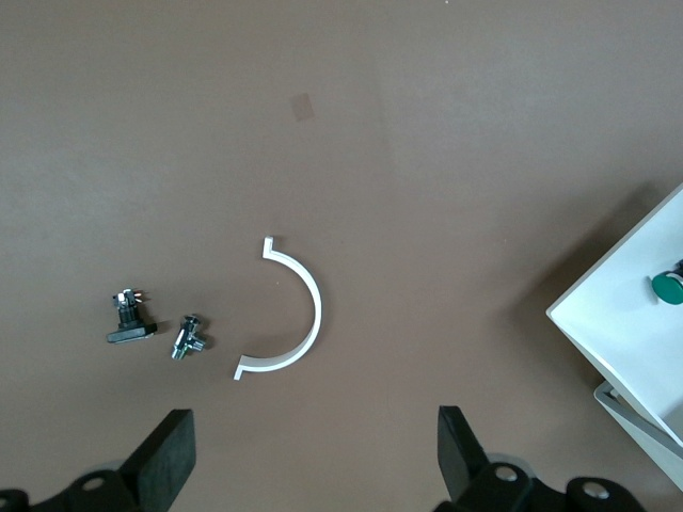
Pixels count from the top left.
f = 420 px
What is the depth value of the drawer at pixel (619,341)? 0.536 m
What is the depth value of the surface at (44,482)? 0.580 m
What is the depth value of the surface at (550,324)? 0.579 m
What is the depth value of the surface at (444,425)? 0.138 m
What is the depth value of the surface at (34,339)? 0.546 m
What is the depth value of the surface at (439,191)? 0.539 m
